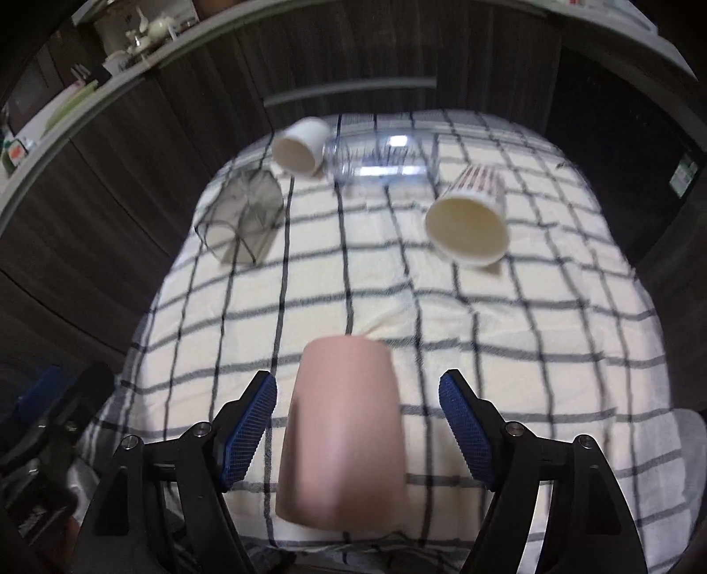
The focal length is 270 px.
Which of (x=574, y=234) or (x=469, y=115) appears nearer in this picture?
(x=574, y=234)

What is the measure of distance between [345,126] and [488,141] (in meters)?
0.232

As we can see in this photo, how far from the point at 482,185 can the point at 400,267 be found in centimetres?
10.2

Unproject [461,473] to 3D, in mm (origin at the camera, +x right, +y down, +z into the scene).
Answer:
(72, 118, 152)

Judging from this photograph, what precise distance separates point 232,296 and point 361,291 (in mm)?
129

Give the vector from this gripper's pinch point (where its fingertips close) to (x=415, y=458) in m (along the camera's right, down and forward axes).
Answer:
(0.039, 0.071, 0.034)

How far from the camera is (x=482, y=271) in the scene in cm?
22.6

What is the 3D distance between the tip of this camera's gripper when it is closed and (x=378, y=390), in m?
0.026

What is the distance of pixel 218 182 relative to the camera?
1.213 feet

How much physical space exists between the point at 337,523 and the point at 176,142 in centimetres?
121.6

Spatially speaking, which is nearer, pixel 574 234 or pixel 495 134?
pixel 574 234

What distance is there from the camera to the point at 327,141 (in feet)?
0.880

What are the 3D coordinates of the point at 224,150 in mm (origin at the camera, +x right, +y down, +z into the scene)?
(-549, -630, 897)

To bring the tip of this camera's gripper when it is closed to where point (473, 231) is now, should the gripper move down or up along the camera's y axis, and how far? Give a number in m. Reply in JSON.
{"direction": "up", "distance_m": 0.094}

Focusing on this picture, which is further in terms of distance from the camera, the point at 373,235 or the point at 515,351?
the point at 373,235

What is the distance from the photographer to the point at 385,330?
21.1 centimetres

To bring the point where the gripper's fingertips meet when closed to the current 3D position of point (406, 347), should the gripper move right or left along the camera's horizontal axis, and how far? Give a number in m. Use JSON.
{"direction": "right", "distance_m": 0.036}

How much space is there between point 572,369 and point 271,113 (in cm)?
106.1

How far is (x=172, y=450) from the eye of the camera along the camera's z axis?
0.063 metres

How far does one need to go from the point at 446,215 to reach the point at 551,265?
4.85 inches

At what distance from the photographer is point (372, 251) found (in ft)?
0.826

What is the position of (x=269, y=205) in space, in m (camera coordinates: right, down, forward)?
(-0.093, -0.103, 0.264)

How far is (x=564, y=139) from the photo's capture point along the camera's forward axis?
0.547m

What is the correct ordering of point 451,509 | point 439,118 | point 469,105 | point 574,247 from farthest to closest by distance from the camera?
1. point 469,105
2. point 439,118
3. point 574,247
4. point 451,509

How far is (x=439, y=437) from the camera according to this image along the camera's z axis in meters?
0.167

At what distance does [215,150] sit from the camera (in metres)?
0.894

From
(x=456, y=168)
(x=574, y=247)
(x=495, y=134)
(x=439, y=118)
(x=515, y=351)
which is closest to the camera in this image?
(x=515, y=351)
